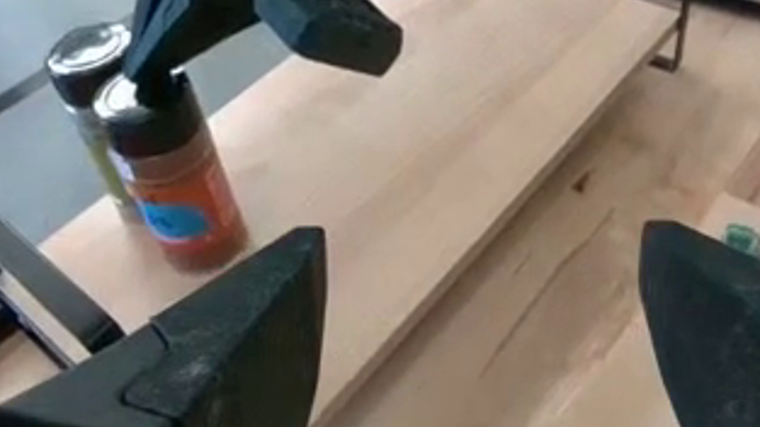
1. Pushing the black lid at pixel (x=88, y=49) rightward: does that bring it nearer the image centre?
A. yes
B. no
A
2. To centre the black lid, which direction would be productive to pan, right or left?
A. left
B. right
A
